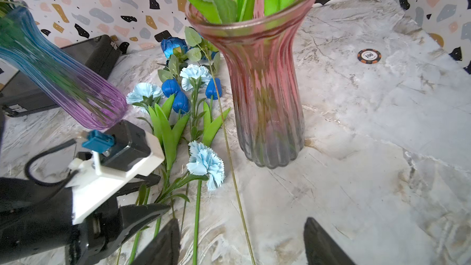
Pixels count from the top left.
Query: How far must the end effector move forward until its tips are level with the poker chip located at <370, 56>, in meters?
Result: 0.307 meters
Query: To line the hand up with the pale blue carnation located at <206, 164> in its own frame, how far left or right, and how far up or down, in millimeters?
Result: Left: 54 millimeters / down: 74 millimeters
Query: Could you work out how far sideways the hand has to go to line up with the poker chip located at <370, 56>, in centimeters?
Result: Right: 24.8 centimeters
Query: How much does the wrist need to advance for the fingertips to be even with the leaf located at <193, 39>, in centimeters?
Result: 39.3 centimeters
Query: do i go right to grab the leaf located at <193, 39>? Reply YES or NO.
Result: NO
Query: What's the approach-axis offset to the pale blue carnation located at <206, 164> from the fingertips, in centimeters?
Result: 14.6 centimeters
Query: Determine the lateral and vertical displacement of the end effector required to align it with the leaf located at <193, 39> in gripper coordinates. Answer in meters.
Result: Left: 0.117 meters / up: 0.071 meters
